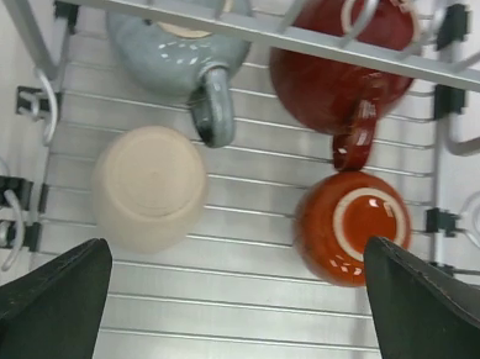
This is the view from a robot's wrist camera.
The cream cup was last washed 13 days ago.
Q1. How far should the jaws open to grab the cream cup seen at (149, 188) (cm)? Tell me briefly.
A1. Maybe 5.9cm.

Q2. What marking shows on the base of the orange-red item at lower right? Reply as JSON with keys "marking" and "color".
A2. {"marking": "ring", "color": "cream"}

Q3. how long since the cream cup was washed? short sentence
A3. It was last washed 13 days ago.

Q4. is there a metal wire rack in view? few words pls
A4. Yes, a metal wire rack.

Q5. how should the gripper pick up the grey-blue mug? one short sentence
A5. Grip it gently by the handle or across the body, and lift it clear of the rack wires.

